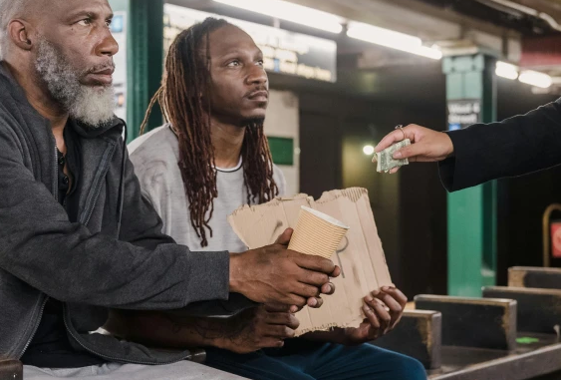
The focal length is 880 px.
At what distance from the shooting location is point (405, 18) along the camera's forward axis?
28.2 feet

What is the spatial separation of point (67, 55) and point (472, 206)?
29.2 feet

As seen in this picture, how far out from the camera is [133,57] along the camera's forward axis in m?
5.70

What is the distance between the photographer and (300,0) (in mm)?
7518

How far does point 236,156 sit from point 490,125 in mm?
1183

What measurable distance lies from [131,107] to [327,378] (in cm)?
333

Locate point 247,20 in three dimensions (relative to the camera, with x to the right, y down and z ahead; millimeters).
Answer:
(-334, -1718, 8937)

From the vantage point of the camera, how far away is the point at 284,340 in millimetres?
2744

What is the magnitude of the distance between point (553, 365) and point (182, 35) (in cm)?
226

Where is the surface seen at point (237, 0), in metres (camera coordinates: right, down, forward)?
(-0.33, -1.47, 6.86)

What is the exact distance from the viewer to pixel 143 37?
5.71m

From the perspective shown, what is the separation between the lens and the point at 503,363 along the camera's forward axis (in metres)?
3.60

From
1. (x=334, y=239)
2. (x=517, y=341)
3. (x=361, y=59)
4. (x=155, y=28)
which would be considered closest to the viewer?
(x=334, y=239)

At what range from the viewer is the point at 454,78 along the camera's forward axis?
10703mm

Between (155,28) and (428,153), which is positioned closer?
(428,153)

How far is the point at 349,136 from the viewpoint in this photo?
13.2 meters

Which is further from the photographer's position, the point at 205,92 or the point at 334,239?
the point at 205,92

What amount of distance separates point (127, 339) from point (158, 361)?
13.3 inches

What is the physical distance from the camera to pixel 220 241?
2.78 metres

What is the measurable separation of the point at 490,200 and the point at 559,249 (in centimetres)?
103

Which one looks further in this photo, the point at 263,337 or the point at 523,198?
the point at 523,198

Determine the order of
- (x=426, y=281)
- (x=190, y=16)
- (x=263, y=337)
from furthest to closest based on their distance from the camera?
(x=426, y=281) → (x=190, y=16) → (x=263, y=337)

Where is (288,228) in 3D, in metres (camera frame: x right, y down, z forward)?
(0.02, 0.09, 2.13)
